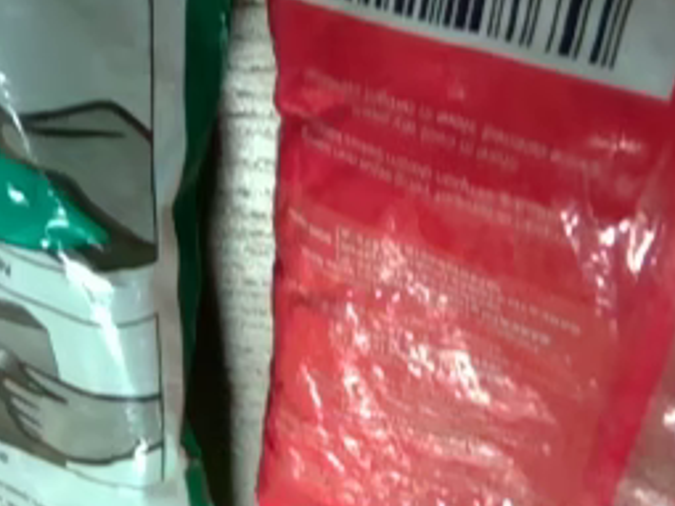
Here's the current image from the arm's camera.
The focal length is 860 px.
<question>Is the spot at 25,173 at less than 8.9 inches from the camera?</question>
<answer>Yes.</answer>
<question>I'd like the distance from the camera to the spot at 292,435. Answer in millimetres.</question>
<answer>137 millimetres.</answer>
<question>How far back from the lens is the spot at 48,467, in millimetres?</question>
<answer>150 millimetres.</answer>
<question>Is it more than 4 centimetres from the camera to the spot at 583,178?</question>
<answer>Yes.</answer>
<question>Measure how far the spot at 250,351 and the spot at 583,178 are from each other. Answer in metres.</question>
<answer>0.087 metres.</answer>
